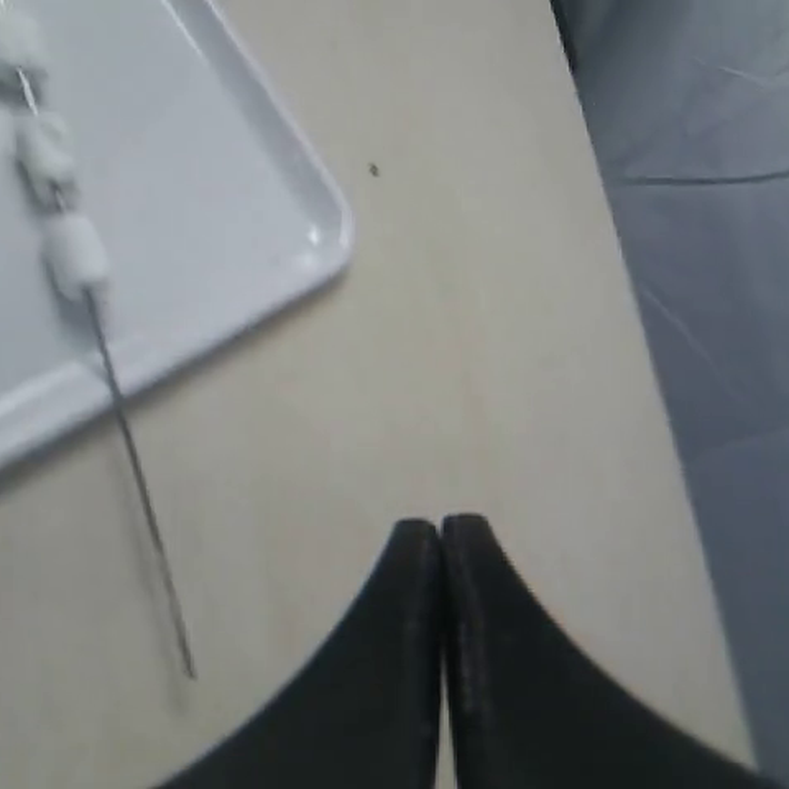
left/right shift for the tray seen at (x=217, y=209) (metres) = 0.09 left
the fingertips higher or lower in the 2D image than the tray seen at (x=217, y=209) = lower
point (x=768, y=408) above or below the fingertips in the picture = above
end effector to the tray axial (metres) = 0.24
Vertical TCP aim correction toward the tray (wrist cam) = up
